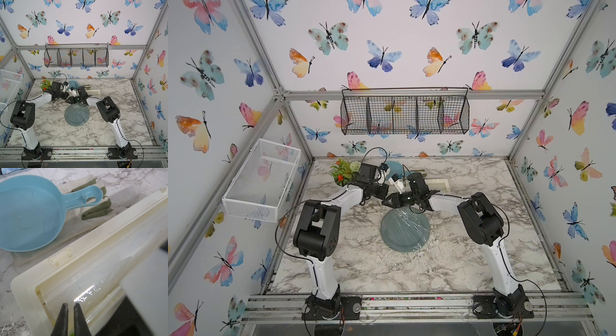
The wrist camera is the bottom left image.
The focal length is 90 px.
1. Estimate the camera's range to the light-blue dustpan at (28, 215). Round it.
The light-blue dustpan at (28, 215) has a depth from the camera of 18 cm.
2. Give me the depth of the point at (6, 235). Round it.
The distance from the camera to the point at (6, 235) is 16 cm.
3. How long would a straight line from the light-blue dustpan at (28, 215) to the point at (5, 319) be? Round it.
The distance separating the light-blue dustpan at (28, 215) and the point at (5, 319) is roughly 18 cm.
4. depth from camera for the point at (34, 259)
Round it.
The depth of the point at (34, 259) is 17 cm.
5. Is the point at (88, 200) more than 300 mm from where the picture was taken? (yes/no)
no
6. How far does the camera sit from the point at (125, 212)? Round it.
From the viewpoint of this photo, the point at (125, 212) is 14 cm away.
